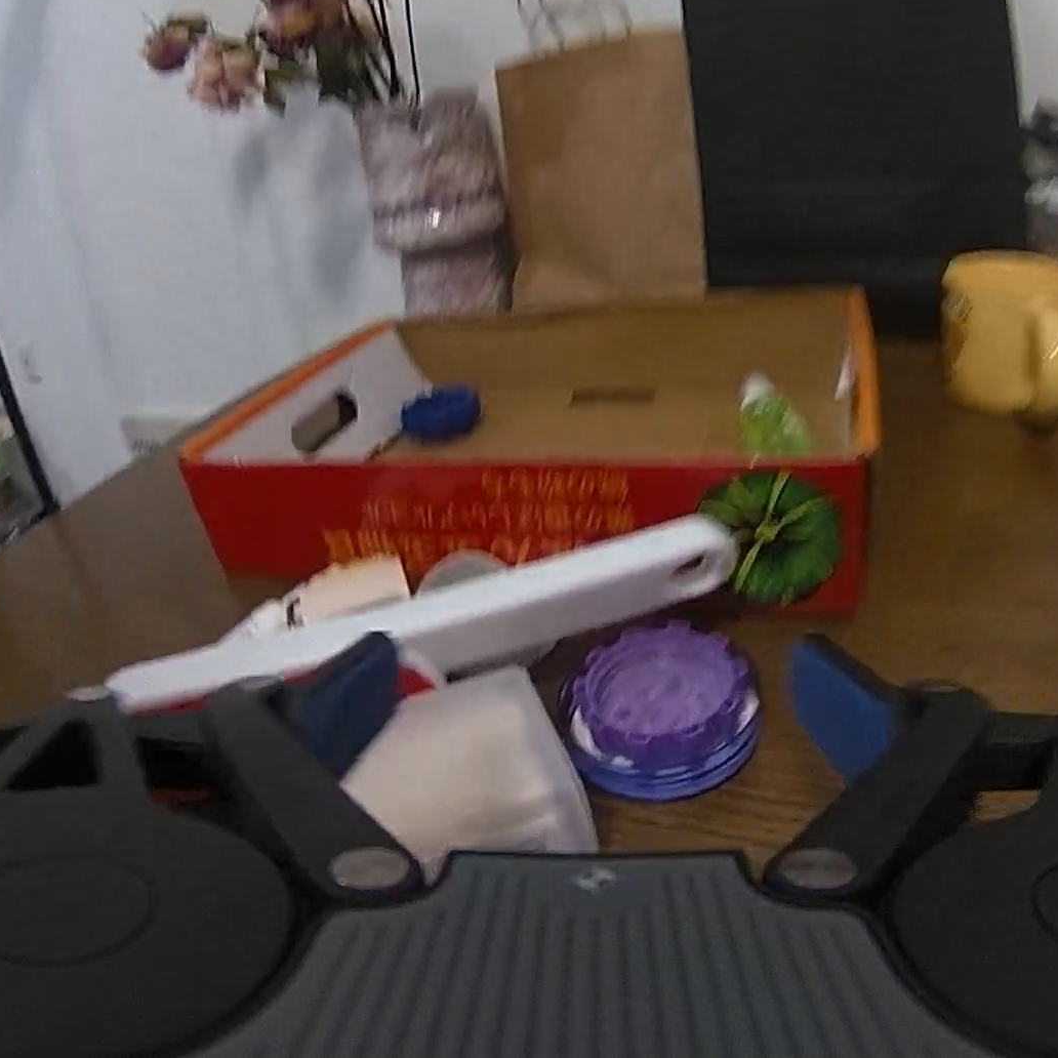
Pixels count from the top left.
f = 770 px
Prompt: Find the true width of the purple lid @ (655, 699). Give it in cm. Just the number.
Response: 5.4

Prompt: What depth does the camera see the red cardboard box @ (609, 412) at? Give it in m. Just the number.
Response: 0.497

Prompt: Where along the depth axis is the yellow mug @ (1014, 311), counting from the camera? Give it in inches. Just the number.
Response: 15.5

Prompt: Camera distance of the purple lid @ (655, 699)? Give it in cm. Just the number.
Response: 22.9

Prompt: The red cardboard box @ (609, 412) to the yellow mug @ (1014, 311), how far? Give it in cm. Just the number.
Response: 26.4

